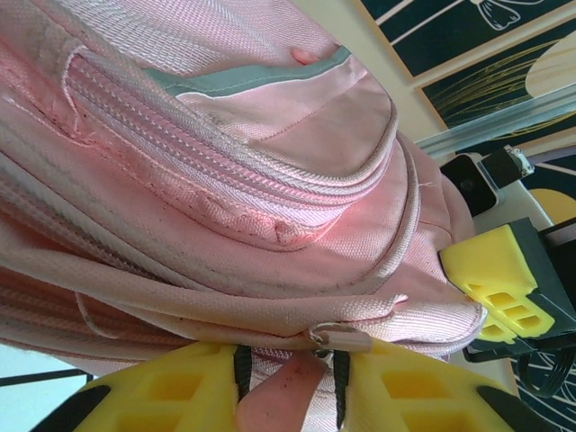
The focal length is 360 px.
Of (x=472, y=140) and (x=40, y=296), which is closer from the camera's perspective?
(x=40, y=296)

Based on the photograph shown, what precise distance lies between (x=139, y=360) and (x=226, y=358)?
0.04 meters

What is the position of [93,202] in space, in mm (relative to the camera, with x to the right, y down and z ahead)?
(-43, -4, 79)

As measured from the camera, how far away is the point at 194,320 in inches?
3.29

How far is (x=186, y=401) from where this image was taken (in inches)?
2.37

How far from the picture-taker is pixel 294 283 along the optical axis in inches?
3.99

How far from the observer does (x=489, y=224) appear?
0.23 metres

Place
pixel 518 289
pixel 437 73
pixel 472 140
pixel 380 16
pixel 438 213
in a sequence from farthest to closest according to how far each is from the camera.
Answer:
pixel 472 140 > pixel 437 73 > pixel 380 16 > pixel 438 213 > pixel 518 289

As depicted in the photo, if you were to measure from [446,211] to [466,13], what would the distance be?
1.554 feet

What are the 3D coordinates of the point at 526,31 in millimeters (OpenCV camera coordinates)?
(385, -300, 566)

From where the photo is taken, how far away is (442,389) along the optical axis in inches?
2.56

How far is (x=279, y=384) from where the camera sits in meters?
0.08

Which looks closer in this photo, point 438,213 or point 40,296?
point 40,296

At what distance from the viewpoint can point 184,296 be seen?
0.264 feet

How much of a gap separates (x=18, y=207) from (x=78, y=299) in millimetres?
26

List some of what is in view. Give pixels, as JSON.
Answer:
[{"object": "student bag", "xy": [270, 153]}, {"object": "pale grey-green strip", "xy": [244, 83]}]

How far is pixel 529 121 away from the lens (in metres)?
0.77

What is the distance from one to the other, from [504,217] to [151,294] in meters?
0.22
